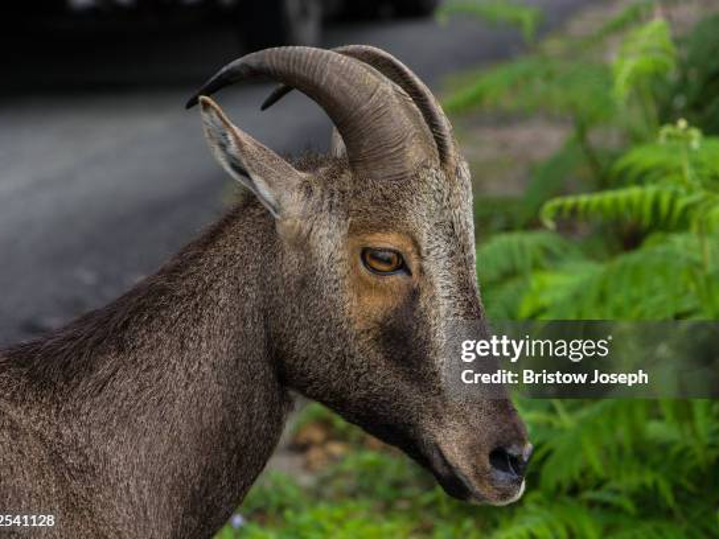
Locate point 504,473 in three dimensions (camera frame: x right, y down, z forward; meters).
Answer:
(0.41, 0.58, 3.88)

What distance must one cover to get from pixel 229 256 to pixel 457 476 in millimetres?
919

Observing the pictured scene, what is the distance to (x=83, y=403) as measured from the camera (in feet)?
12.8

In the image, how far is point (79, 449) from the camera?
3.85 metres

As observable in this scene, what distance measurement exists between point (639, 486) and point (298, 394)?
6.50ft

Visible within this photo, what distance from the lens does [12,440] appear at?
375cm

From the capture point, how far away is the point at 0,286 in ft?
28.4

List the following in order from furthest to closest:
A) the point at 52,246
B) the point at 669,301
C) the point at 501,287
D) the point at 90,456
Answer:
the point at 52,246 → the point at 501,287 → the point at 669,301 → the point at 90,456

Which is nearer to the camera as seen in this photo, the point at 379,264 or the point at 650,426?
the point at 379,264

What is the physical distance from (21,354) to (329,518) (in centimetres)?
235

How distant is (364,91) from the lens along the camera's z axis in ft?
12.7

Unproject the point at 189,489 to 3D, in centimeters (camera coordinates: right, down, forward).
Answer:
(-49, 63, 394)

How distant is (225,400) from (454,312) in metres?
0.71

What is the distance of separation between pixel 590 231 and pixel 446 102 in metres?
1.34

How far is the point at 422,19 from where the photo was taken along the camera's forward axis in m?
18.2

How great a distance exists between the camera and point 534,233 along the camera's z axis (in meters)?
7.19

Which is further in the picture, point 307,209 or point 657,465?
point 657,465

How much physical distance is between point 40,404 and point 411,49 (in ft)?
38.9

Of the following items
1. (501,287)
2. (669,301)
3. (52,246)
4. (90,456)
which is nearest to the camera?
(90,456)

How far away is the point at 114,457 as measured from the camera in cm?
387

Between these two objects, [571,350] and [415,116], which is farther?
[571,350]

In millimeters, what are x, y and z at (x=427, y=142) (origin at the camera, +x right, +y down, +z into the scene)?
(196, -367, 3959)

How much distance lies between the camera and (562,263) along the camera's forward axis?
697cm
